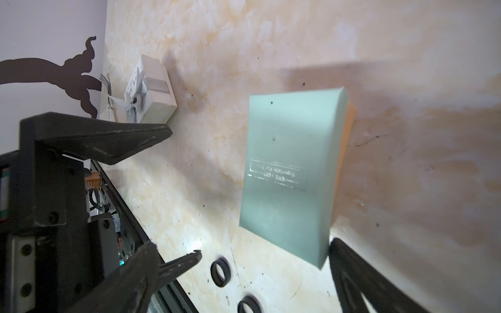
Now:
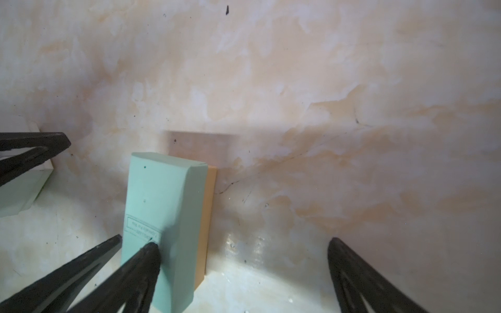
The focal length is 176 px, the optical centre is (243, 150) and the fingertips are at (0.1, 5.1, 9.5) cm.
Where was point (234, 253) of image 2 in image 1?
[362, 213]
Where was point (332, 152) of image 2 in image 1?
out of view
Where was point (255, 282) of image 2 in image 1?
[388, 250]
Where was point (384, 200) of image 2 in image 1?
out of view
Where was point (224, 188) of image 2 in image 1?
[364, 141]
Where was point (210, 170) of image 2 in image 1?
[351, 112]
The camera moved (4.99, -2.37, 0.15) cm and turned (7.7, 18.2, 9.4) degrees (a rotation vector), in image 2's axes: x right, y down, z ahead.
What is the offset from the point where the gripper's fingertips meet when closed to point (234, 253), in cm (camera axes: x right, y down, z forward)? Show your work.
Same point in image 1: (362, 213)
Lens distortion: small
Corrected for the turn = (362, 213) rotated by (-7.7, -18.2, -9.4) degrees = (306, 215)
Parallax in x = 306 − 234 = 72 px
Pixels from centre = 306 − 243 = 63 px
Depth = (focal length × move right − pixels from centre × move ahead) ÷ parallax = (176 × 4.99 − 63 × 0.15) ÷ 72 = (878.24 − 9.45) ÷ 72 = 868.79 ÷ 72 = 12.1 cm
Right of the camera ≈ -0.7 cm
Down from the camera ≈ 6.7 cm
Offset = (right, down, depth) − fingertips = (-0.7, 6.7, 12.1) − (0.1, 5.1, 9.5) = (-0.8, 1.6, 2.6) cm
Between the fingers? no
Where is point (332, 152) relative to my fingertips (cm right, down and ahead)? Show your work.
Same point in image 1: out of view, so can't triangulate
Depth by eye ≈ 10.1 cm
Right of the camera = (x − centre x) × depth ÷ focal length = (332 − 243) × 10.1 ÷ 176 = 5.1 cm
Down from the camera = (y − centre y) × depth ÷ focal length = (152 − 150) × 10.1 ÷ 176 = 0.1 cm
Offset = (right, down, depth) − fingertips = (5.1, 0.1, 10.1) − (0.1, 5.1, 9.5) = (5.0, -5.0, 0.6) cm
Between the fingers? no
